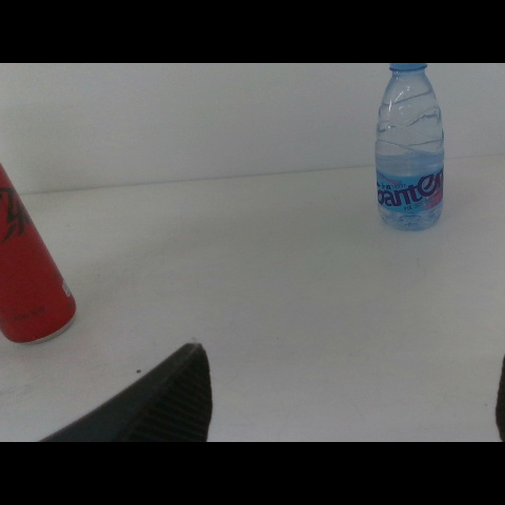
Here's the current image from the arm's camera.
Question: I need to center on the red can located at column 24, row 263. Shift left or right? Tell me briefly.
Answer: Left, as far as I can tell.

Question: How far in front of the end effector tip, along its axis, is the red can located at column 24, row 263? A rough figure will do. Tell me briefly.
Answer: Approximately 9 in.

